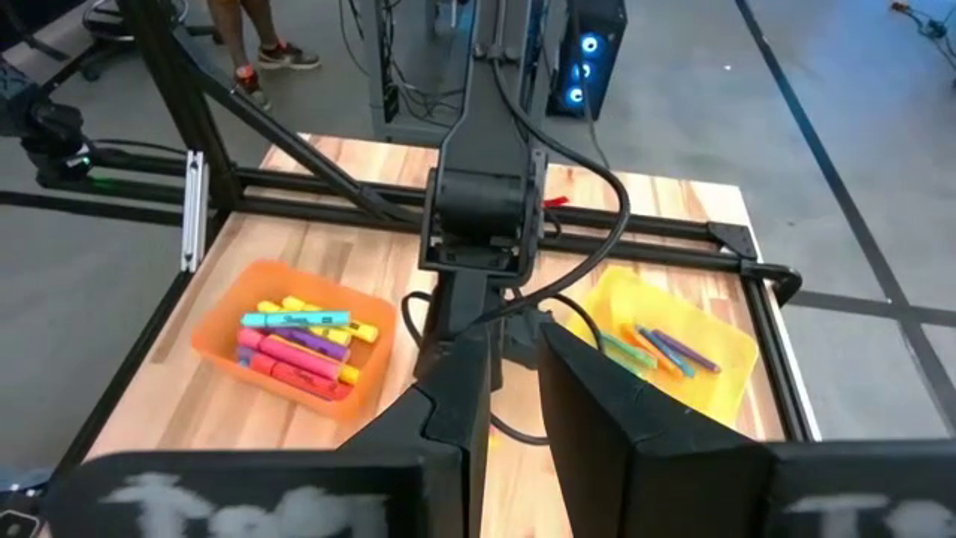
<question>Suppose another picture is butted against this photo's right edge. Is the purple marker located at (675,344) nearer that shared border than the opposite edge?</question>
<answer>yes</answer>
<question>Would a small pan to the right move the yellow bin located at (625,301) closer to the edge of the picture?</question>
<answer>no</answer>
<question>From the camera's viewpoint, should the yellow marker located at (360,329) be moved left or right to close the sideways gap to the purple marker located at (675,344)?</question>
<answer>right</answer>
